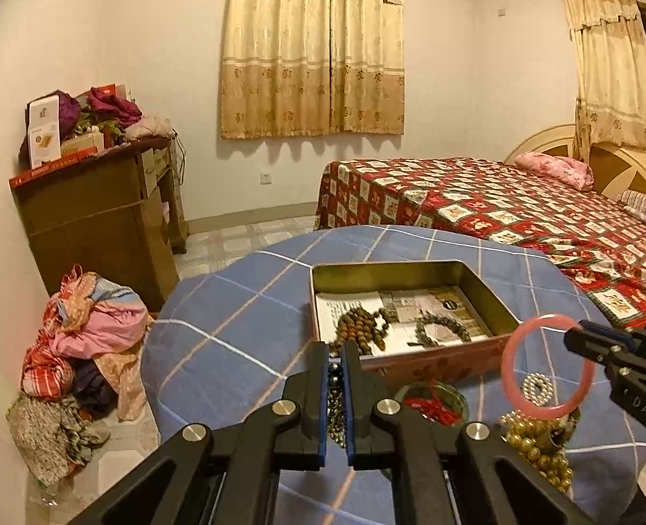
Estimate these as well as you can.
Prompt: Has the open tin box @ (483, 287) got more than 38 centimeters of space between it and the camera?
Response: no

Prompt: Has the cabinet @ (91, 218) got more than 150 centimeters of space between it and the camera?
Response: no

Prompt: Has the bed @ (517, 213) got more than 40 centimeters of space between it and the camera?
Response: yes

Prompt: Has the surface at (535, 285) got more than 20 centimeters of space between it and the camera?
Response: yes

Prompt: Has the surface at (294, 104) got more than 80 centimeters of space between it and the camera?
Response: yes

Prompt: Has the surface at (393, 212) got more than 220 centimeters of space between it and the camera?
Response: no

